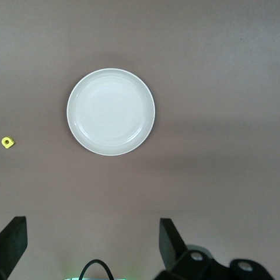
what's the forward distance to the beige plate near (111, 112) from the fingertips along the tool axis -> around 14.7 inches
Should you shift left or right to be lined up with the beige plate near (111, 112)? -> right
